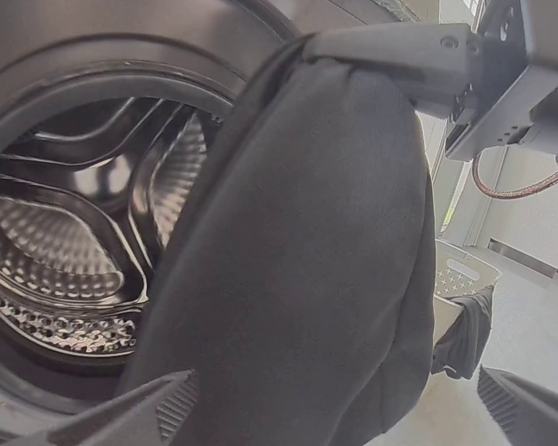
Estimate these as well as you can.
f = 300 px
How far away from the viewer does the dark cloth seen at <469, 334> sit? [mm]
Estimated at 497 millimetres.
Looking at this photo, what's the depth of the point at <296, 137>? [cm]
Roughly 10.2 centimetres.
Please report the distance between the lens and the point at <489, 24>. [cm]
It's 8.5 centimetres away.
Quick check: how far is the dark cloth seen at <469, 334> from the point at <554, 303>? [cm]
That's roughly 156.5 centimetres.
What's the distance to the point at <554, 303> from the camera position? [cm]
Approximately 134.0 centimetres.
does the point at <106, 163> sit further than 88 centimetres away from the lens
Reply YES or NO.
NO
